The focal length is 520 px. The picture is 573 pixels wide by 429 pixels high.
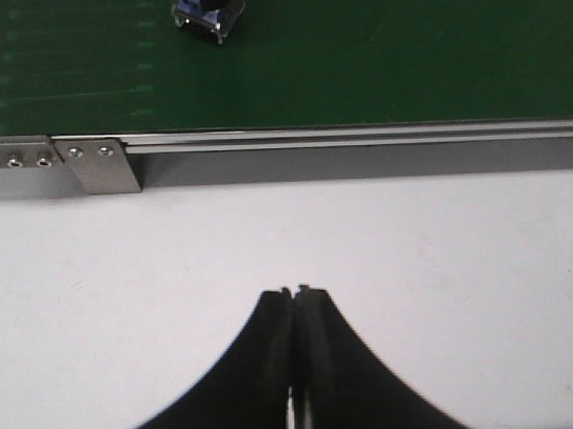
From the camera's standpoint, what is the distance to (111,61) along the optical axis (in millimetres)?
293

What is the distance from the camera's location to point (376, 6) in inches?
12.58

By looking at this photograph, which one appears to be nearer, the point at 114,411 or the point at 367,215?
the point at 114,411

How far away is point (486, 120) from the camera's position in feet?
0.96

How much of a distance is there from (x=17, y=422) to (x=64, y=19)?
0.745 ft

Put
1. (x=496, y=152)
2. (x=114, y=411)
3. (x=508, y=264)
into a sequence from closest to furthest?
(x=114, y=411), (x=508, y=264), (x=496, y=152)

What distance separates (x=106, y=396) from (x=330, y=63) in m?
0.23

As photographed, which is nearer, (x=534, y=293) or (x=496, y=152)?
(x=534, y=293)

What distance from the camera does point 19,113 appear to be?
10.92 inches

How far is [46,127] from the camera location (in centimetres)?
27.5

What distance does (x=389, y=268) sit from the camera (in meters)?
0.33

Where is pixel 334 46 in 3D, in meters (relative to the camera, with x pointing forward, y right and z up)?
(0.307, 0.029, 0.100)

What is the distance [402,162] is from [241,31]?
14.2 centimetres

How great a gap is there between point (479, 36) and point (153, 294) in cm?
25.5

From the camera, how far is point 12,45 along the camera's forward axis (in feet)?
0.96

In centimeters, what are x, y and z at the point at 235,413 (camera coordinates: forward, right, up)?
(7.0, -0.7, -2.7)

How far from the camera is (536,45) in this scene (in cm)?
31.6

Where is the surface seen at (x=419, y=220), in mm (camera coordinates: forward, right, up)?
(346, 90, -4)

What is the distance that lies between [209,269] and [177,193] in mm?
56

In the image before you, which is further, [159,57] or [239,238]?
[239,238]

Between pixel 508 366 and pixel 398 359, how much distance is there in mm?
67

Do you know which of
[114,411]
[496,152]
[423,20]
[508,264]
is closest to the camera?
[114,411]

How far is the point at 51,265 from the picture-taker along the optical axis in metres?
0.32
